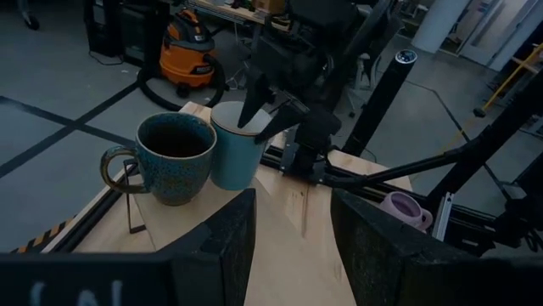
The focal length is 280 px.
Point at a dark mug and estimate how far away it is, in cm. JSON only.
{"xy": [176, 137], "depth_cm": 39.8}
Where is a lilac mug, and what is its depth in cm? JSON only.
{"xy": [400, 205], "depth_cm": 63.5}
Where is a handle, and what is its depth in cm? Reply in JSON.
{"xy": [120, 150], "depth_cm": 31.9}
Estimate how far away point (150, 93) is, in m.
2.327
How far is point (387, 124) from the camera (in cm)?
316.2
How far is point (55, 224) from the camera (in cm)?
131.5
